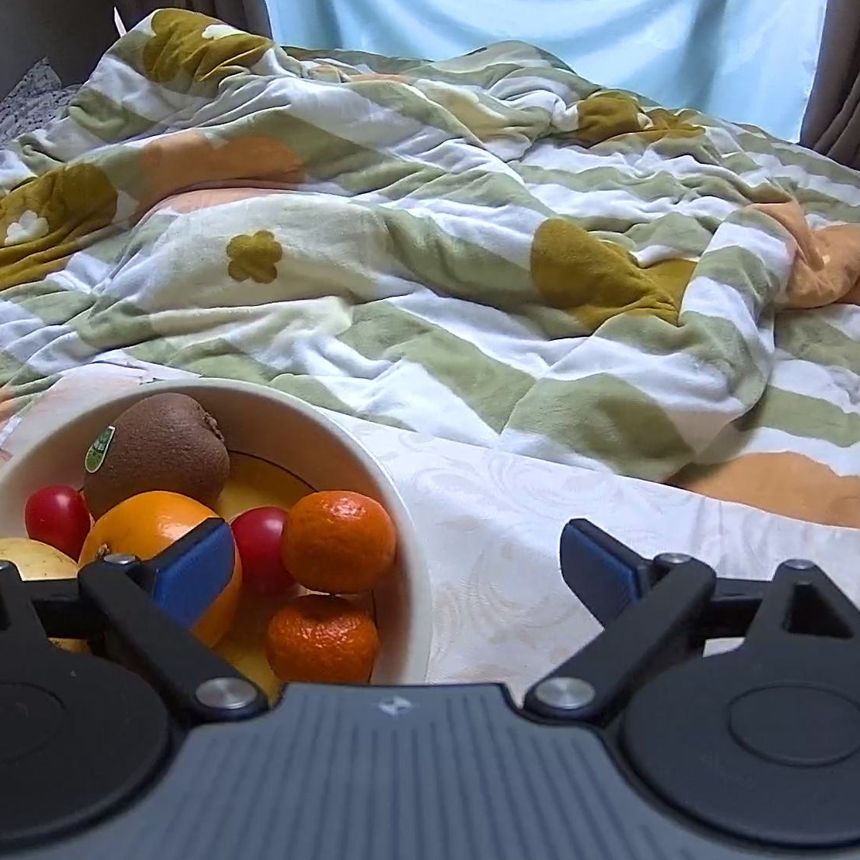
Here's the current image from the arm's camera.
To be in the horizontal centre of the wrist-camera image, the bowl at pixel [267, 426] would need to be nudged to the right.
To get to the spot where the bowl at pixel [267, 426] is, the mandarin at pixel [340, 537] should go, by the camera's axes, 34 millimetres left, 29 millimetres up and 57 millimetres forward.
